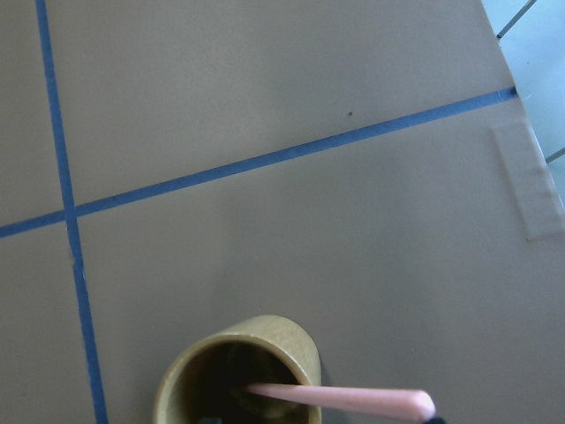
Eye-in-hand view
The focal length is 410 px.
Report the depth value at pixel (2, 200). 36.7 cm
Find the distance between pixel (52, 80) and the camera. 38.7 cm
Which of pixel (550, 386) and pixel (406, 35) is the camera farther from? pixel (406, 35)
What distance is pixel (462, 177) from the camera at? 34.2 cm
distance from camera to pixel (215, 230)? 34.9 cm
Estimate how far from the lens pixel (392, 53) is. 36.6 cm
